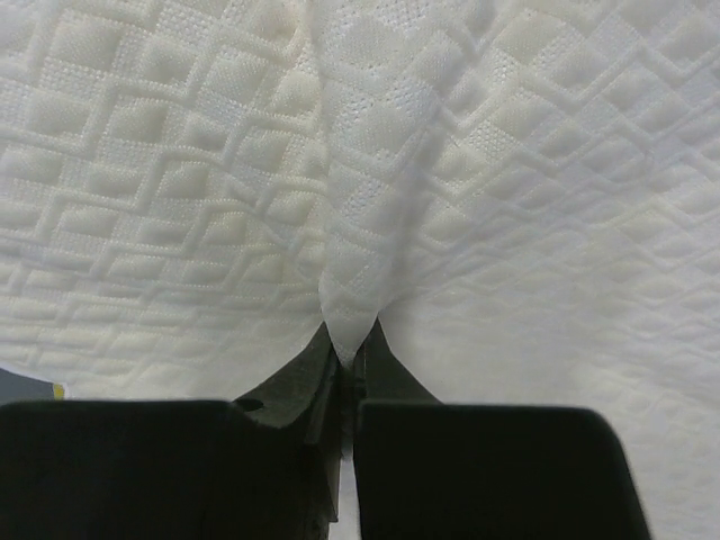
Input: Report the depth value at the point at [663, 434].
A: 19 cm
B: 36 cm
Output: A: 19 cm
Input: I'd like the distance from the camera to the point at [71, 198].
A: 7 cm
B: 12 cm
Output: B: 12 cm
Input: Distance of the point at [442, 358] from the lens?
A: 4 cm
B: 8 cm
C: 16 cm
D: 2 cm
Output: C: 16 cm
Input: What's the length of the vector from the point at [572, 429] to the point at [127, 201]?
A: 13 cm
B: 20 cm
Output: A: 13 cm
